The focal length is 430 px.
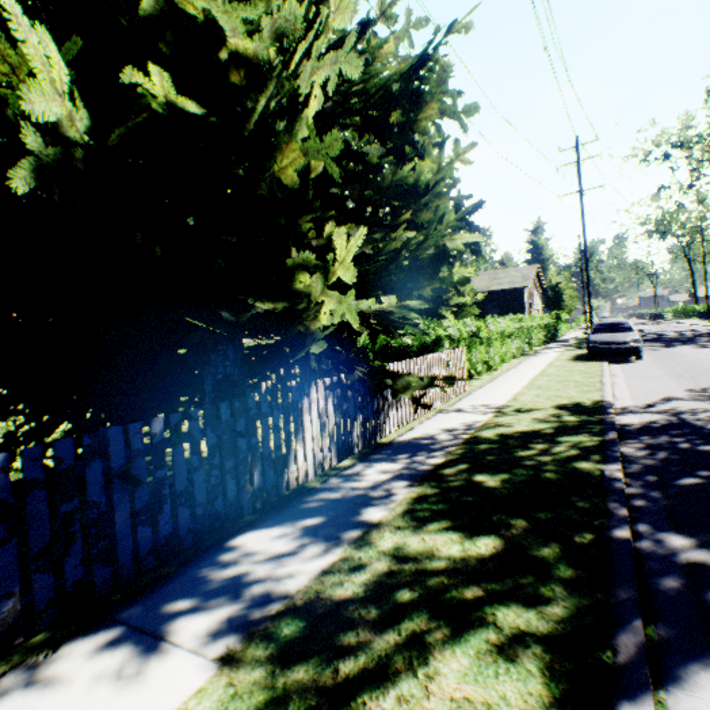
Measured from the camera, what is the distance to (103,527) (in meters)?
3.49

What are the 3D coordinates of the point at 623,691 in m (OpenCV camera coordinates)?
(1.28, 1.59, 2.09)

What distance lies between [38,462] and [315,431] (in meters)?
3.25

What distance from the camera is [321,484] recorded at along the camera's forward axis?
213 inches

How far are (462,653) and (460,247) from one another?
153 inches

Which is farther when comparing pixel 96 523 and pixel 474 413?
pixel 474 413

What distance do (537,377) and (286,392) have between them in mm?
10596

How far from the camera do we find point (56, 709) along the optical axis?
238 cm

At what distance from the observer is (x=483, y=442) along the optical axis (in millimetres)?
6592

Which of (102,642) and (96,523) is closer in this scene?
(102,642)

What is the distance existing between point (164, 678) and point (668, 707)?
8.46 feet

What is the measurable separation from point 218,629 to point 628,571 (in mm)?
2771

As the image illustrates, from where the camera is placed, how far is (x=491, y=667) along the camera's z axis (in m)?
2.32

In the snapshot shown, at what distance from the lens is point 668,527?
378cm

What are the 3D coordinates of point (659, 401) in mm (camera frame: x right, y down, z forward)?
(6352, 968, 8871)

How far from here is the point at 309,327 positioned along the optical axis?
143 inches

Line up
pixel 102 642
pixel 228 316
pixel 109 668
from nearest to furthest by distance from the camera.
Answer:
pixel 109 668 → pixel 102 642 → pixel 228 316

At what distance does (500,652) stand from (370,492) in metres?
2.64

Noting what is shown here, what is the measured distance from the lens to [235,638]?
2.77 metres

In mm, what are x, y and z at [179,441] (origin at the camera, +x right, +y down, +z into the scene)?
(-1543, 751, 3932)

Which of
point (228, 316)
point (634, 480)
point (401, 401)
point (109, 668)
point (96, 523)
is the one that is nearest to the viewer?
point (109, 668)

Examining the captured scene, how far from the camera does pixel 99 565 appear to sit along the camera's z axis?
345cm
